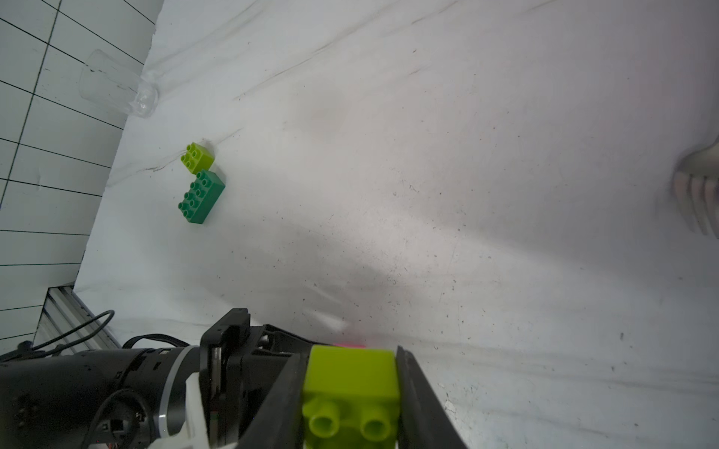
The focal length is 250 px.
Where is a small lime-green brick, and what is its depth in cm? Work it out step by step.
Pixel: (350, 390)
Edges: (303, 396), (399, 396)
Apparent size = 399 - 303 = 96 px
Physical size: about 2.9 cm
Distance from the camera = focal length * physical size / apparent size = 250 * 2.9 / 96 = 7.6 cm
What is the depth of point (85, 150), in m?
0.478
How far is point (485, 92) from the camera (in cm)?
22.7
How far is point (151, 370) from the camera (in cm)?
18.3
